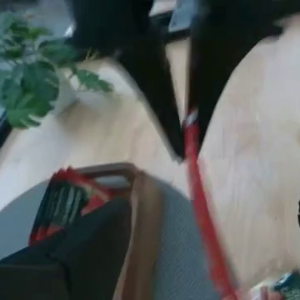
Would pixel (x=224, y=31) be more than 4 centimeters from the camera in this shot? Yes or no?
Yes.
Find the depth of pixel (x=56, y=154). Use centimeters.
41.4 centimeters.
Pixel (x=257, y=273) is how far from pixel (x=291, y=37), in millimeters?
302 millimeters.
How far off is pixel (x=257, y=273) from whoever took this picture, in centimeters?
20.3 centimeters.
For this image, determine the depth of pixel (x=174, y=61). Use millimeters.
419 millimeters.
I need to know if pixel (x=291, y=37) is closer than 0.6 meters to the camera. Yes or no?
Yes.
